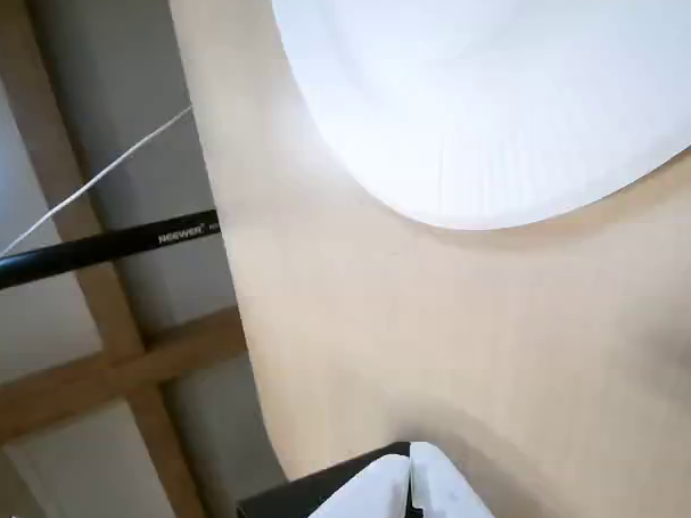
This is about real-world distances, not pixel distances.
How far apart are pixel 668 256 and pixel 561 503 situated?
0.091 metres

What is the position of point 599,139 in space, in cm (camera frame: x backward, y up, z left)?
(-9.3, 2.6, -5.5)

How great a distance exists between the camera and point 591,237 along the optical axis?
105 millimetres

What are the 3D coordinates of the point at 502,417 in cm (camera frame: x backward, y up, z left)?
(-14.2, -5.6, -5.5)

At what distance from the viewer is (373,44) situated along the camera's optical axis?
5.39 inches

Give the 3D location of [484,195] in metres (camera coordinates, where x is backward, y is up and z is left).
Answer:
(-0.117, 0.018, -0.039)

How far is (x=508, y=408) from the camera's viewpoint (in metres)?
0.139

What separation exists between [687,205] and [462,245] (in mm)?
56

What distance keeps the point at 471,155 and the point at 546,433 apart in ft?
0.300

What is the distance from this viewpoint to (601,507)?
0.123 meters

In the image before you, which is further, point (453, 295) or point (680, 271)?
point (453, 295)

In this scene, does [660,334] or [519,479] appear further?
[519,479]

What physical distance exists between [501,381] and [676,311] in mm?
56

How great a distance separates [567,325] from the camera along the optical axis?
0.380 feet

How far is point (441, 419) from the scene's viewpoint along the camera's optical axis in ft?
0.544

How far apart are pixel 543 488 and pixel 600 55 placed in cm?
13.2

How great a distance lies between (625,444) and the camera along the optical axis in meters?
0.112

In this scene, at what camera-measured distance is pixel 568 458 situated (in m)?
0.127

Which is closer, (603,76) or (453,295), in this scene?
(603,76)

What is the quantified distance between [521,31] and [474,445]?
13.9 centimetres

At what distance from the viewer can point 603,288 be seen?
0.106 meters
